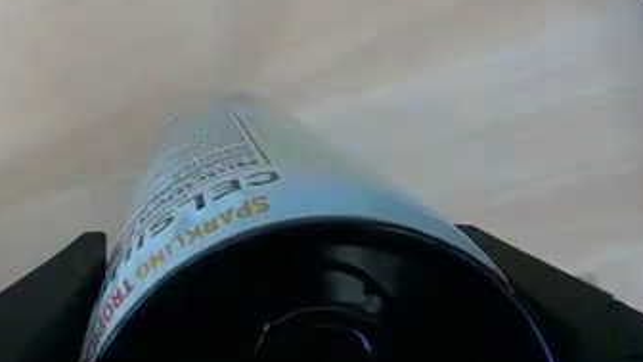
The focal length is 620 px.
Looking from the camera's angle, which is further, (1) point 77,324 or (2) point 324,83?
(2) point 324,83

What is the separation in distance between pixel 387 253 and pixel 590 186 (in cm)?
20.5

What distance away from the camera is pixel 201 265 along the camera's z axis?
0.208 feet

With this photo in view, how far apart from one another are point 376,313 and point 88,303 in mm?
39

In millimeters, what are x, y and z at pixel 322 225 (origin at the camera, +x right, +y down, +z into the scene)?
(0, 5, 66)

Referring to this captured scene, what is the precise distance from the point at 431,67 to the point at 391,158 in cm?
3.8

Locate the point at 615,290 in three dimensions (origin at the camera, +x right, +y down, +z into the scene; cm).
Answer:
(10.6, 4.0, 25.2)

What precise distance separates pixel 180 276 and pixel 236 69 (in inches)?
7.35

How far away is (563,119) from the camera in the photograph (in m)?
0.251

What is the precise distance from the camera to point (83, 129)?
0.234 meters

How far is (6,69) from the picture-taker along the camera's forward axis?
232 mm

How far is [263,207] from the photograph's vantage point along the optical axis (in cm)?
7.0

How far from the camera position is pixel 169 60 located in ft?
0.782

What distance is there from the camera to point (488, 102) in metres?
0.249

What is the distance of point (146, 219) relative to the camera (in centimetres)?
8.7

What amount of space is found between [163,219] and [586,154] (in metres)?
0.209

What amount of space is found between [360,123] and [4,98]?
0.467 feet

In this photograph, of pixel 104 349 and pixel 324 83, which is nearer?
pixel 104 349

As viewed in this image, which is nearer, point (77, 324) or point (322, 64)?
point (77, 324)

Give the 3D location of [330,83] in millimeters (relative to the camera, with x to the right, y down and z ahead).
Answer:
(2, -38, 244)

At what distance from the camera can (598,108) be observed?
9.94 inches
